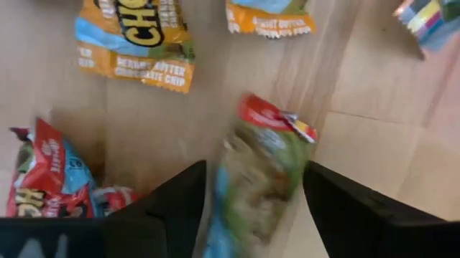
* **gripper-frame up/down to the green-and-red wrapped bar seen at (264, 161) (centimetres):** up 1.1
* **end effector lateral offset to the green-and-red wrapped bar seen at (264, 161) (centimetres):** right 0.3
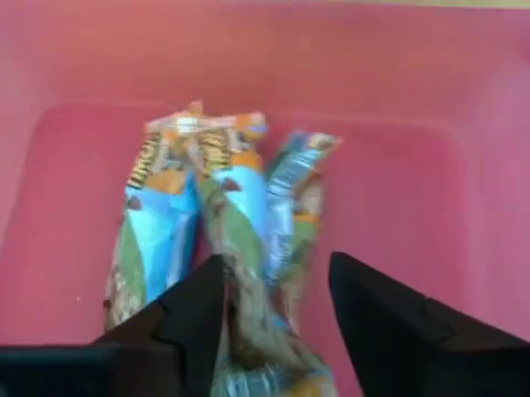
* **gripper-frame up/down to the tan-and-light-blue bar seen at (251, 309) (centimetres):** down 1.1
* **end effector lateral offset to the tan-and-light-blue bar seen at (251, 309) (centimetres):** left 0.7
